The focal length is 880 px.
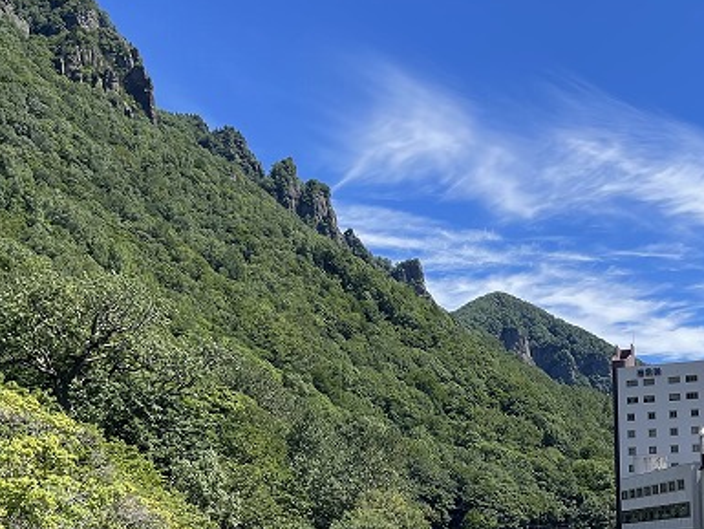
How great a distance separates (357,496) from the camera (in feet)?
212

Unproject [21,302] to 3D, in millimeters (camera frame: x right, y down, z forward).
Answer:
(-13867, 1854, 40379)

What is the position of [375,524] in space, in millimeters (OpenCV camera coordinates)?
(1326, 14825, 49323)

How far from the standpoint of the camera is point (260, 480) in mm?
48313

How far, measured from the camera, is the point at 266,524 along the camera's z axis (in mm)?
42349

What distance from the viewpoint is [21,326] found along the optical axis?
3945 cm

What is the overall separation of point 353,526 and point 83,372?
1770cm

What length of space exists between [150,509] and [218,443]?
2885 centimetres

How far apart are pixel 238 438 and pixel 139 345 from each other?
1506cm

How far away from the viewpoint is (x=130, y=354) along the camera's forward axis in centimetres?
4104

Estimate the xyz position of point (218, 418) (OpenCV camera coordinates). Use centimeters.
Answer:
(-755, 897, 5188)

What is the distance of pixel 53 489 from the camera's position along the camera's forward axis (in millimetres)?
19118

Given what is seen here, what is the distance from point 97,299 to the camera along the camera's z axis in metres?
40.6

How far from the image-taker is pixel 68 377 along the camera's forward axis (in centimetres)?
3946

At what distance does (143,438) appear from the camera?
39732mm

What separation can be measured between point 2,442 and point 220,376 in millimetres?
61322

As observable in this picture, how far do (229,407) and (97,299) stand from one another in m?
15.1
